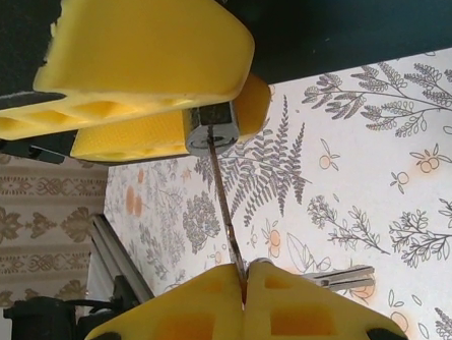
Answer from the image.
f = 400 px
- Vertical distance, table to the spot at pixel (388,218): 0.0 inches
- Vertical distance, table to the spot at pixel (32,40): 6.1 inches
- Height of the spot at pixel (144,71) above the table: 5.4 inches
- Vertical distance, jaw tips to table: 4.2 inches
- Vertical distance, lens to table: 6.3 inches
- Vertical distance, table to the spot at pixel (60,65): 6.0 inches
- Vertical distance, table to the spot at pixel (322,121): 0.0 inches
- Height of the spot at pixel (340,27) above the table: 3.8 inches
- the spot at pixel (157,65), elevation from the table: 5.3 inches
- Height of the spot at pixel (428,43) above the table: 3.6 inches
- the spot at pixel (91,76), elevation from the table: 5.8 inches
